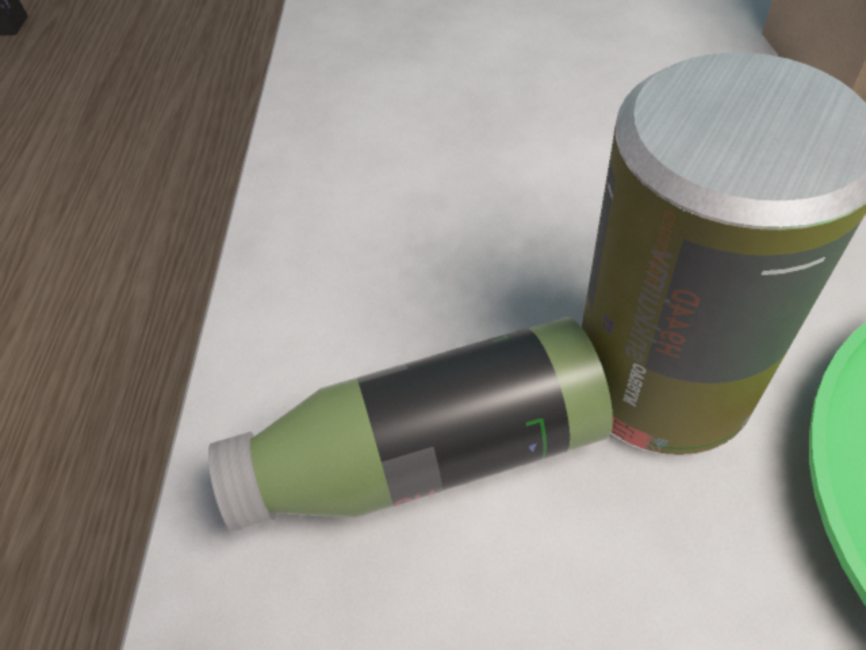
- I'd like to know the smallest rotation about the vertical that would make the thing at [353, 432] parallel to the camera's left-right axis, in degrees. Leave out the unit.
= 17
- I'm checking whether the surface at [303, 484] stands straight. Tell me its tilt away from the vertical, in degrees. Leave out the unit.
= 37
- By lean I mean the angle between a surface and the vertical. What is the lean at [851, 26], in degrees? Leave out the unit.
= 0
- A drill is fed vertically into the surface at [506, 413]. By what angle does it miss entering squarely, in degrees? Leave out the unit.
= 38
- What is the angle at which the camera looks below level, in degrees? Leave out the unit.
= 53
